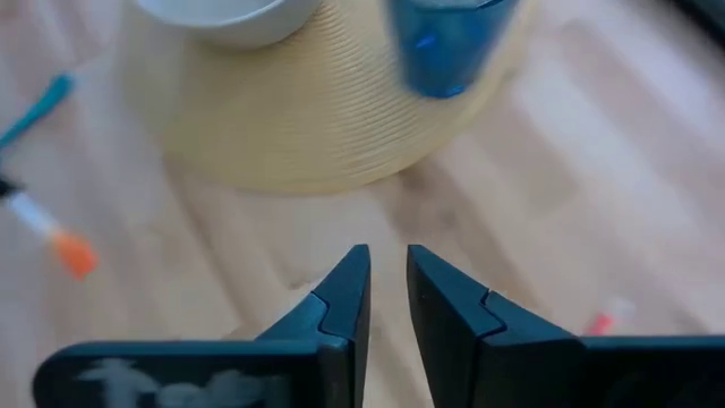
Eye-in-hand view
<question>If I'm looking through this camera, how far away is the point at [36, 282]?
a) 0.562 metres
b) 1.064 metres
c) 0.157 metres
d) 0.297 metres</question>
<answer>d)</answer>
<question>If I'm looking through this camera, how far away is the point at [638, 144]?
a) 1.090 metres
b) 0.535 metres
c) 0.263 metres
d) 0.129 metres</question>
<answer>c)</answer>
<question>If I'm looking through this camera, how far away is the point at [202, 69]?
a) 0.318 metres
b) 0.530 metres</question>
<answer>a)</answer>
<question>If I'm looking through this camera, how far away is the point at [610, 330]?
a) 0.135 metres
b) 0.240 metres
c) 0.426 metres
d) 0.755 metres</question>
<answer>b)</answer>
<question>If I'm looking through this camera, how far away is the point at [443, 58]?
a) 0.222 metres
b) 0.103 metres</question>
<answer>a)</answer>
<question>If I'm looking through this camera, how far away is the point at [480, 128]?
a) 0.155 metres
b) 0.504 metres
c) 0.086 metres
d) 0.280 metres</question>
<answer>d)</answer>
